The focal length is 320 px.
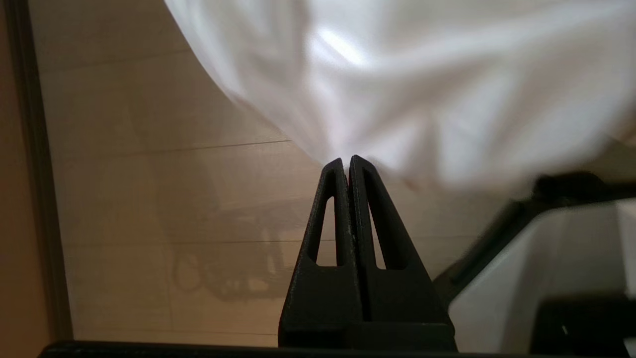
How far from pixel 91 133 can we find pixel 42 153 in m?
0.128

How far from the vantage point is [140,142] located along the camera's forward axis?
673 mm

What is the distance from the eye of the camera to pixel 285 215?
64.5 cm

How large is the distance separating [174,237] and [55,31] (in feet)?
1.592

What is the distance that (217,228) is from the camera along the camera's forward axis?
2.214ft

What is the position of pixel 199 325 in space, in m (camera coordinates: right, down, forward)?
(-0.258, 0.313, 0.720)

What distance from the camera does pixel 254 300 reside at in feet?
2.257

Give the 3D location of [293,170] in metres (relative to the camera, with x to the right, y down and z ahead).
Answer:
(-0.045, -0.026, 0.626)

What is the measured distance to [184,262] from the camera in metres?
0.702

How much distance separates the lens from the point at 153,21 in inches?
24.77

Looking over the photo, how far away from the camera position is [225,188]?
65.6cm

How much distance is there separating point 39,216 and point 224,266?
1.466 ft

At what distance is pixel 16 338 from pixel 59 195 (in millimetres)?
346

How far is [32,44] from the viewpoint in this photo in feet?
2.217

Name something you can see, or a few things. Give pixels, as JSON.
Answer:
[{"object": "duvet", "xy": [397, 74]}]
